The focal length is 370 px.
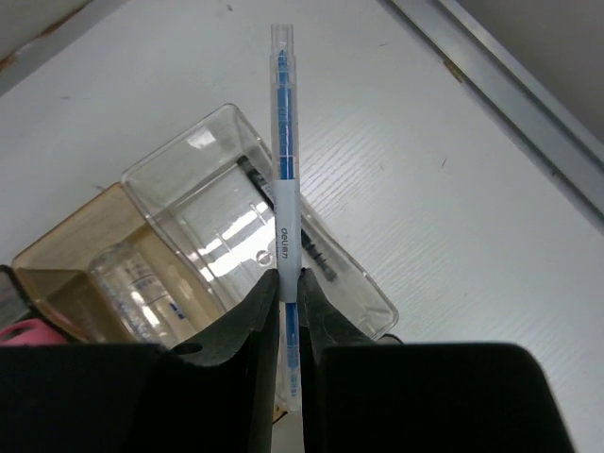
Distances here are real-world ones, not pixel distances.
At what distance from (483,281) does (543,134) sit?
125 mm

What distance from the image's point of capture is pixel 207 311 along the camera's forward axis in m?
0.27

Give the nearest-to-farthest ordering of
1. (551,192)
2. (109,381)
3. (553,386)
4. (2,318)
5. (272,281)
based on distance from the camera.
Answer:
(109,381)
(272,281)
(2,318)
(553,386)
(551,192)

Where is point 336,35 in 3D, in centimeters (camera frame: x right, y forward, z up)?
(2.6, 29.8, 15.6)

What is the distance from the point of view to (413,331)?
0.26m

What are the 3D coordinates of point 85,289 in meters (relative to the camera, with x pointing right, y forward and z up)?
(-0.160, 0.272, -0.044)

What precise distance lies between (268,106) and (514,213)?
0.20 meters

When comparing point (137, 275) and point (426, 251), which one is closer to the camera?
point (137, 275)

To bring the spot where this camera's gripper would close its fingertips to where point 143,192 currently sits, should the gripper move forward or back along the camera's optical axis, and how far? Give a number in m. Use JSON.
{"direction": "forward", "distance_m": 0.087}

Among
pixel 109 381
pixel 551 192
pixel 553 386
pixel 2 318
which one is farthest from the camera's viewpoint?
pixel 551 192

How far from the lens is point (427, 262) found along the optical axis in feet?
0.89

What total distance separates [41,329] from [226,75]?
22.4 cm

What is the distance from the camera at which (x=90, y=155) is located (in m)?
0.29

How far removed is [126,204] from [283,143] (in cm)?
15.0

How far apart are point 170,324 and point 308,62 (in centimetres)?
22.2

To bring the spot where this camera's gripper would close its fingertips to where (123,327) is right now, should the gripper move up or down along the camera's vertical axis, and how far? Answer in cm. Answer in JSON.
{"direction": "down", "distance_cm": 5.1}

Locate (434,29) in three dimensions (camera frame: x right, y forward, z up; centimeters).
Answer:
(10.6, 29.9, 16.2)

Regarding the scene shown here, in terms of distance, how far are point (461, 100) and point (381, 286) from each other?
6.18 inches

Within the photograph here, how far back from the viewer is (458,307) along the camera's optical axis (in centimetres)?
26.6

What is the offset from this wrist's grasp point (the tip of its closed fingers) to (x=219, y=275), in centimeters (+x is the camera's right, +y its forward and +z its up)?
(-5.6, 12.4, -1.4)

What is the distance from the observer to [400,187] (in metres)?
0.28

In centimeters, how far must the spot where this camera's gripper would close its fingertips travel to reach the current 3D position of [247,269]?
12.9

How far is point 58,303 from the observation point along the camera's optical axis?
0.26 meters

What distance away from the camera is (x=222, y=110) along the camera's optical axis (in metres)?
0.22

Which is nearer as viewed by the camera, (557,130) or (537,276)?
(537,276)

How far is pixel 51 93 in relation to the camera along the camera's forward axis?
301 mm

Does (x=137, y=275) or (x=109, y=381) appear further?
(x=137, y=275)
